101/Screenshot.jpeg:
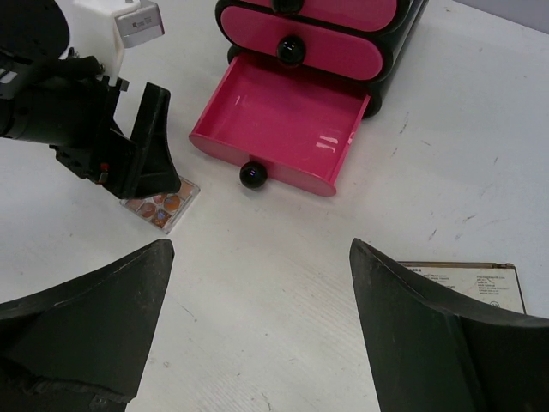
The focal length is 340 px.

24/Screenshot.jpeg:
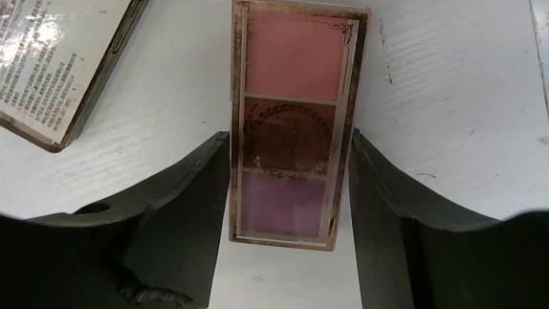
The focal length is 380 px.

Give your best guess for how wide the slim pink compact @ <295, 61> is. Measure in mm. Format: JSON {"result_mm": 46}
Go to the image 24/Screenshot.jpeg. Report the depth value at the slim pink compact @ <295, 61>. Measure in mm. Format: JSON {"result_mm": 134}
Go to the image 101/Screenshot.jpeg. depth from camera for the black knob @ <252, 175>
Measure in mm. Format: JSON {"result_mm": 356}
